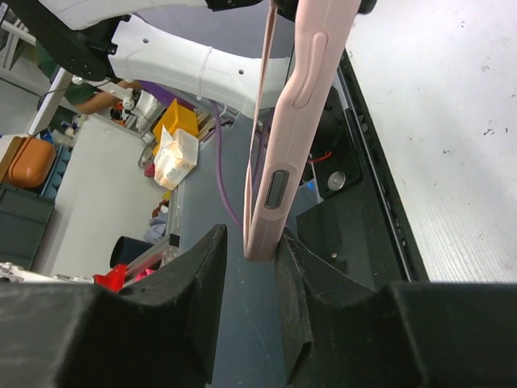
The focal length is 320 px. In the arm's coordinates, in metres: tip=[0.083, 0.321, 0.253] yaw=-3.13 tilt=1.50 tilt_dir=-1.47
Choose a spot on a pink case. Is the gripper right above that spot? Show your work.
Pink case: at (324, 20)
Spot straight below the gripper: (459, 316)
Error right in the image ≈ 0.084 m (measured in the arm's xy plane; from this camera angle, the point appears left of the landing spot)
Error up in the image ≈ 0.006 m
Image right, in the arm's axes = (cos(yaw), sin(yaw)) = (cos(-3.13), sin(-3.13)) = (-1.000, -0.012)
Image up, in the arm's axes = (-sin(yaw), cos(yaw)) = (0.012, -1.000)
Move = error right × image right + error up × image up = 0.084 × (-1.000, -0.012) + 0.006 × (0.012, -1.000) = (-0.084, -0.007) m
Goal = tip + move = (0.083, 0.321) + (-0.084, -0.007) = (-0.001, 0.314) m
Length of the move = √((-0.084)² + (-0.007)²) = 0.084 m
Lined up (within 0.02 m)? 0.084 ≥ 0.02, so no
